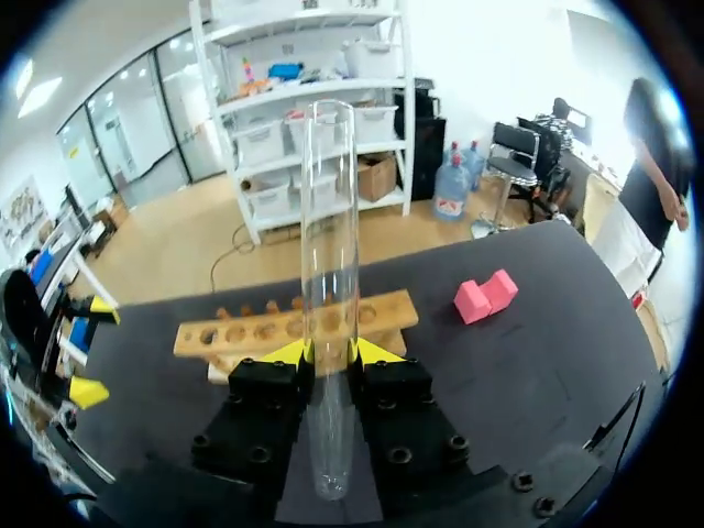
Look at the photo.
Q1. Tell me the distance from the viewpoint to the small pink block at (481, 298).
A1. 244 millimetres.

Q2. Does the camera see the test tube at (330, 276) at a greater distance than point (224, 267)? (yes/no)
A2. No.

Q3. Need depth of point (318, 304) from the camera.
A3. 93 millimetres.

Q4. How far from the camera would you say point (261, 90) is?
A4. 1015 millimetres.

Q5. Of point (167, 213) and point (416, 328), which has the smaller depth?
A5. Point (416, 328).

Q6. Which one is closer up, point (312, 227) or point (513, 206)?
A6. Point (312, 227).

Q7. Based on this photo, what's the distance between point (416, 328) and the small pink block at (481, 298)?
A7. 91 millimetres.

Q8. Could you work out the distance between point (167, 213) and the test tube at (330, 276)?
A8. 3125 millimetres.

